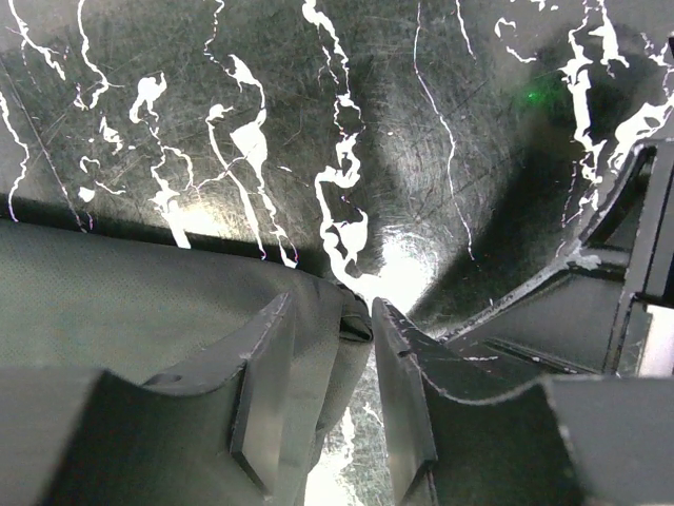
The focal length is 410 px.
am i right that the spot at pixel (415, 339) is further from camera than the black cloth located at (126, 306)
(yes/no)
No.
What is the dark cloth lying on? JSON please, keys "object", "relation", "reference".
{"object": "dark cloth", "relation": "on", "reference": "shiny black surface with white veins"}
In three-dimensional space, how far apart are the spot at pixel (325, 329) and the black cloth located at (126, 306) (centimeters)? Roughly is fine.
About 9 centimetres.
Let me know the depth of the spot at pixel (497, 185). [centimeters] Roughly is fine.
About 19 centimetres.
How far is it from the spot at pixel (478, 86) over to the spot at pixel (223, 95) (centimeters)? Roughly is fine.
About 11 centimetres.
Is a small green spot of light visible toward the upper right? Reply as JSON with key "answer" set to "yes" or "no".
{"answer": "yes"}
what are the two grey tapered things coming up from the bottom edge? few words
the gripper's fingers
